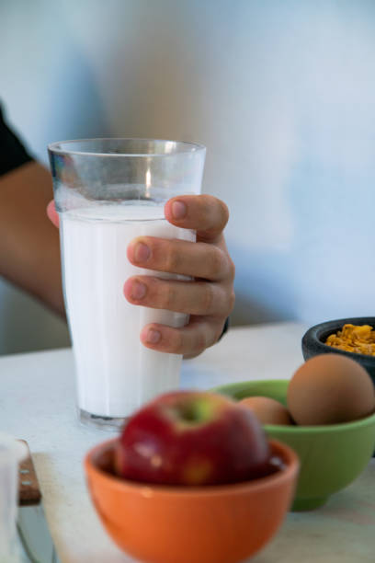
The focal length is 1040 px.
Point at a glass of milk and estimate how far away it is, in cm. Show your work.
Location: (103, 268)
Edge pixels: (111, 428), (122, 141)
Span in the image = sqrt((122 - 111)^2 + (428 - 141)^2) = 287 px
True span: about 17.3 cm
Depth = focal length * true span / span in the image = 1040 * 17.3 / 287 = 62.7 cm
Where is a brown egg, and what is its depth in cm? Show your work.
Location: (267, 410)
Edge pixels: (242, 399), (292, 421)
Span in the image = sqrt((292 - 242)^2 + (421 - 399)^2) = 55 px
True span: about 2.8 cm
Depth = focal length * true span / span in the image = 1040 * 2.8 / 55 = 52.9 cm
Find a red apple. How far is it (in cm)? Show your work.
Location: (192, 441)
Edge pixels: (119, 442), (266, 441)
Span in the image = sqrt((266 - 119)^2 + (442 - 441)^2) = 147 px
True span: about 6.2 cm
Depth = focal length * true span / span in the image = 1040 * 6.2 / 147 = 43.9 cm
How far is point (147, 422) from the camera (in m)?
0.440
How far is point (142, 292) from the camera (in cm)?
61.0
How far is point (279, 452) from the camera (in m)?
0.465
